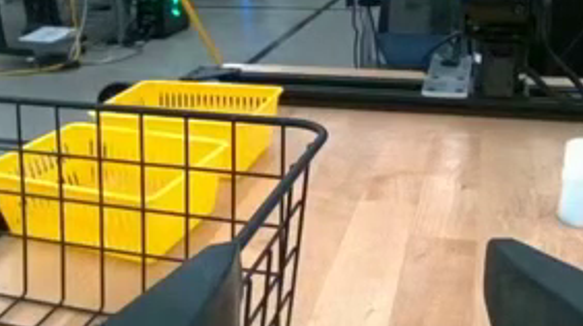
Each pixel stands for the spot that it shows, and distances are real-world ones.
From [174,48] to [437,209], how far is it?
12.640 feet

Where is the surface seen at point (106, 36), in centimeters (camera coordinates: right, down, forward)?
(-123.3, -85.0, 445.8)

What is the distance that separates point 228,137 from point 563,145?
0.34 metres

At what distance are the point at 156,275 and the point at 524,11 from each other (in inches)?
18.08

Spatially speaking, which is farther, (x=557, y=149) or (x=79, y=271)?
(x=557, y=149)

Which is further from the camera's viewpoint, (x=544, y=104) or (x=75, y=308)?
(x=544, y=104)

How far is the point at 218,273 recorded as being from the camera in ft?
0.30

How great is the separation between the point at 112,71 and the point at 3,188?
343.3 cm

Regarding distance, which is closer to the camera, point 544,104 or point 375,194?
point 375,194

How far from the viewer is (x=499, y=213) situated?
1.747ft

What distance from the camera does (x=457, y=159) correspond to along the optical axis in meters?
0.64

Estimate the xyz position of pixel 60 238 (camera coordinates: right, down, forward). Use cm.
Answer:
(-16.1, 5.2, 47.2)

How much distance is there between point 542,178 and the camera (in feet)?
1.94

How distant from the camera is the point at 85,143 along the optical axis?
0.55 meters

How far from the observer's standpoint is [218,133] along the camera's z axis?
592 mm

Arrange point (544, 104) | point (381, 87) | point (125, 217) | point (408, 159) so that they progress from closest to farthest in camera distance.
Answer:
point (125, 217)
point (408, 159)
point (544, 104)
point (381, 87)

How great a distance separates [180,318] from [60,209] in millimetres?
418

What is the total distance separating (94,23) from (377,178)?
13.641 feet

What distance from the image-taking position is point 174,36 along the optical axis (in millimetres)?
4556

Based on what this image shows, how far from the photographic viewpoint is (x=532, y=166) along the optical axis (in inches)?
24.26

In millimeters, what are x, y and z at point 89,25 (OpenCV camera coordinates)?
(-1329, -909, 4409)

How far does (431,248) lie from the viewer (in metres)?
0.49

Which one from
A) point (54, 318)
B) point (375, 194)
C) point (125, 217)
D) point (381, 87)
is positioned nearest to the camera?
point (54, 318)
